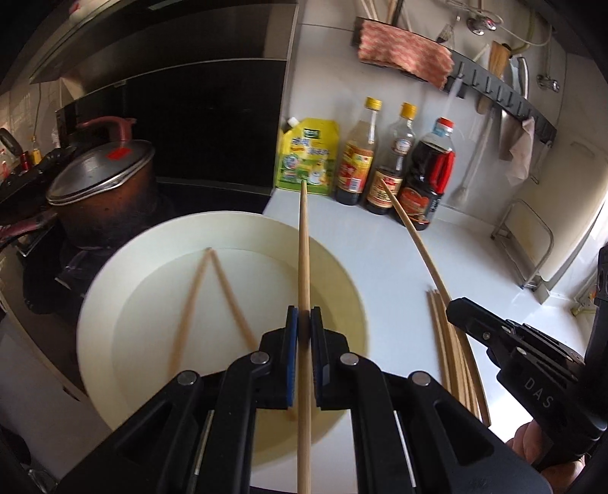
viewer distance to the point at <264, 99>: 372 mm
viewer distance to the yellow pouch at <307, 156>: 496 mm
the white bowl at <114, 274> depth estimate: 204 mm
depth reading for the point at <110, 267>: 199 mm
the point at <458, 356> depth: 256 mm
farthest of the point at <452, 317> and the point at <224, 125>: the point at <224, 125>
